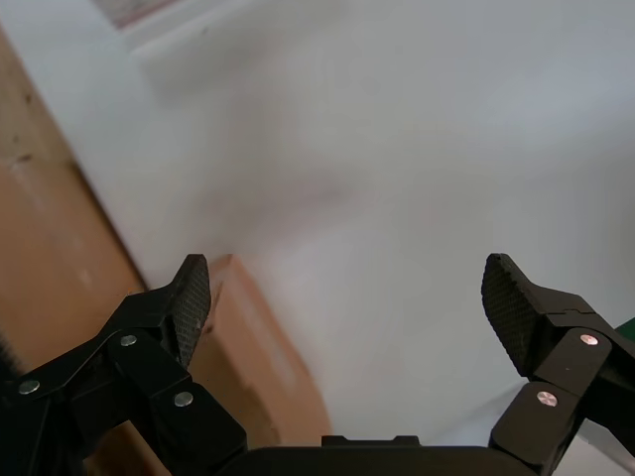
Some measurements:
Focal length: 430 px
What is the true 3D distance from point (277, 254) to point (629, 141), in inches? Number only.
14.6
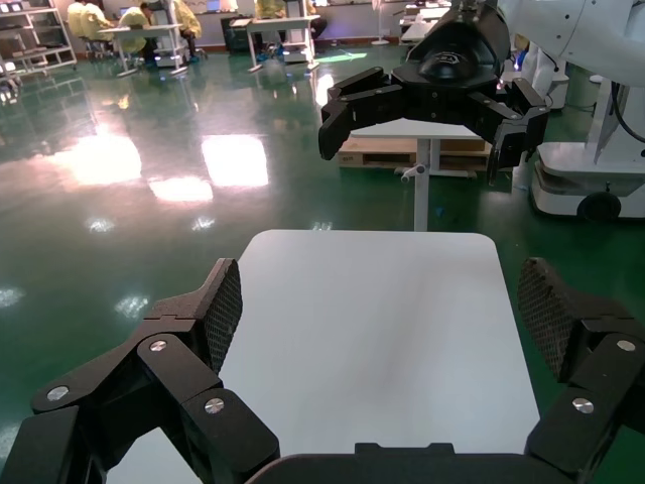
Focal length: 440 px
What is the true 3D distance from point (105, 417) to point (99, 299), in inches? Number only.
69.7
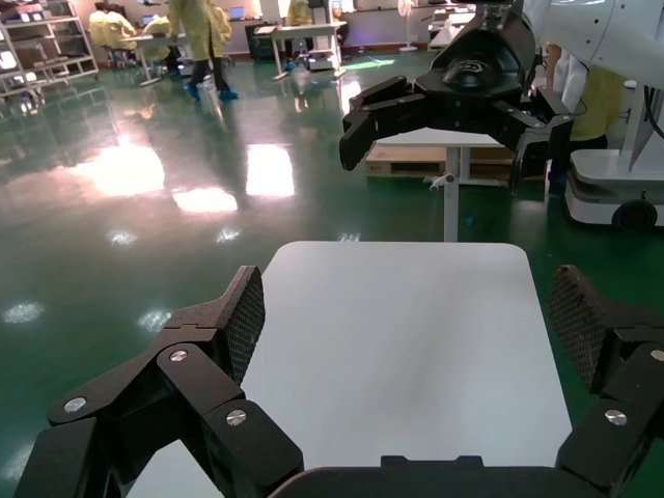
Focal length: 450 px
What is the true 3D distance from point (226, 263) to point (133, 261), in inches? Number only.
16.3
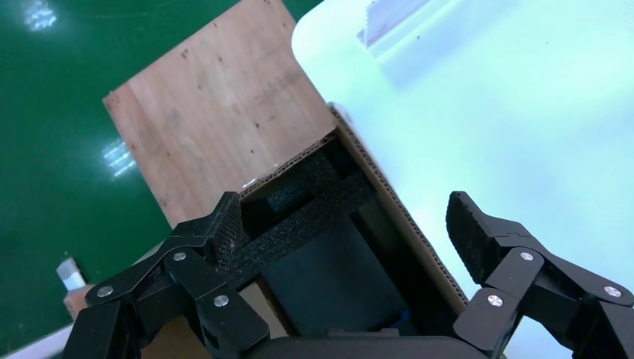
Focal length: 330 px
What is the true 3D distance from point (26, 330) to point (65, 216), in inches? Number only.
17.6
